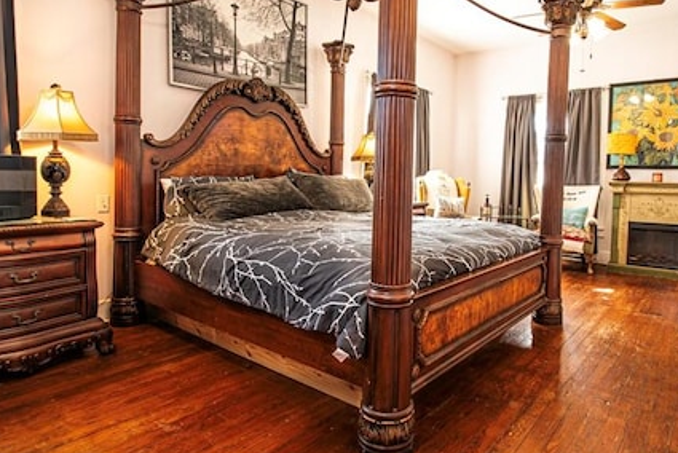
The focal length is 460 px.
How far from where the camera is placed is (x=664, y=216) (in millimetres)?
4753

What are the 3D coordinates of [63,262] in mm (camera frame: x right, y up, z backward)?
(-1420, -178, -2633)

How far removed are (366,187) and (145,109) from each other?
1.80m

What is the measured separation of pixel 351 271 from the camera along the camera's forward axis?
6.24ft

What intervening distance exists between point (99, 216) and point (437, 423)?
2.53 meters

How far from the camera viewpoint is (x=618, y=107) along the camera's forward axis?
5.16 meters

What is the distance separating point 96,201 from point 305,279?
1919mm

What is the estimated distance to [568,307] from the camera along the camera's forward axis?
3630mm

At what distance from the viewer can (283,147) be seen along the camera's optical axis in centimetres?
409

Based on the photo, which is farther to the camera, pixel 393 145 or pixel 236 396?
pixel 236 396

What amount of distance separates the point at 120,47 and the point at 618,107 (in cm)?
518

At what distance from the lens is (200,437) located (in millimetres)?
1939

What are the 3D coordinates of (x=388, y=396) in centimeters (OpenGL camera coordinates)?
(19, -62, -173)

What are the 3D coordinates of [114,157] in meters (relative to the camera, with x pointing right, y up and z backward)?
(-1.47, 0.47, -3.25)

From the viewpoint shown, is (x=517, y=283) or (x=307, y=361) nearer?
(x=307, y=361)

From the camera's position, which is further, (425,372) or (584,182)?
(584,182)

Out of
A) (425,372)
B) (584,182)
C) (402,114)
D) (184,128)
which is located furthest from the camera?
(584,182)

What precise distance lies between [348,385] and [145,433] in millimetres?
810

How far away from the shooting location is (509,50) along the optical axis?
611 centimetres

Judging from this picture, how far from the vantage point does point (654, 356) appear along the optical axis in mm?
2583

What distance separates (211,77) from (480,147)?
4.18 metres

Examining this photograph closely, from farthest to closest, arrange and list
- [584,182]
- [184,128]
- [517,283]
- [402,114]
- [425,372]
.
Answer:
[584,182] → [184,128] → [517,283] → [425,372] → [402,114]

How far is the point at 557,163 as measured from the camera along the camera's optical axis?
9.90ft
